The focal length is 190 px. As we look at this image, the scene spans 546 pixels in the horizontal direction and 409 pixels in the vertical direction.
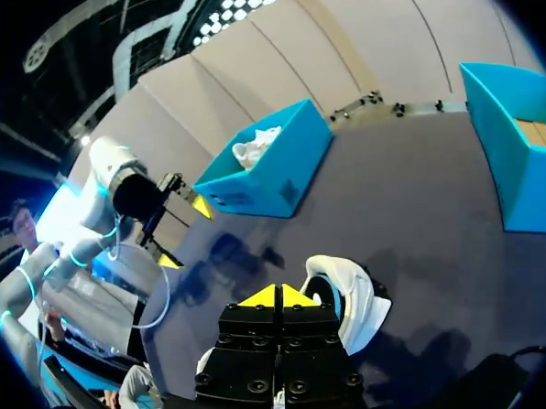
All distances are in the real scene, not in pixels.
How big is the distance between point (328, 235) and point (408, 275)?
0.518 feet

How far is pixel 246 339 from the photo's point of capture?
67 mm

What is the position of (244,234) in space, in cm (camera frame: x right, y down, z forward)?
(-7.5, 7.8, 49.4)

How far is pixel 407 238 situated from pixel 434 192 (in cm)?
9.6

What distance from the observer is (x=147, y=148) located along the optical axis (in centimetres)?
142.9

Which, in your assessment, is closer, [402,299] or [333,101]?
[402,299]

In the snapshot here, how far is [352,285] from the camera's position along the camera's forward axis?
0.487 ft

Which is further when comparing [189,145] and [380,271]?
[189,145]

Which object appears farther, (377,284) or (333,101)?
(333,101)

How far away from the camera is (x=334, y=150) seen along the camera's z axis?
48.2 centimetres

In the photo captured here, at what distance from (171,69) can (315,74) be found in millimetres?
1666

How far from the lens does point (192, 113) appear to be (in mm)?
1601

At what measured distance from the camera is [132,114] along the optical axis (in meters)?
1.270

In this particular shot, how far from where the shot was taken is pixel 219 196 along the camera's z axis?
21.34 inches

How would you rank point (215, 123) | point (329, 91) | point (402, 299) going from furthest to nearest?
point (329, 91) → point (215, 123) → point (402, 299)

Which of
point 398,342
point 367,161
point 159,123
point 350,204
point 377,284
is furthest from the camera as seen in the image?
point 159,123

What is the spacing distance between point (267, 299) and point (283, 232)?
0.314 metres

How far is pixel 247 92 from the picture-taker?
78.67 inches

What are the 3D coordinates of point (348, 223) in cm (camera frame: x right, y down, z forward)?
(12.9, 3.2, 31.1)

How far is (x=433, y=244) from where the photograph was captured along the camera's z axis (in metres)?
0.189

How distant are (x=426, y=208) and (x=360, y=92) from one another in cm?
256.6

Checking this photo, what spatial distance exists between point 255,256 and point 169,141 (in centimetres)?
158.2

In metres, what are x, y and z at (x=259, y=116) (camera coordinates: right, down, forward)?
(-0.168, -1.080, 2.195)
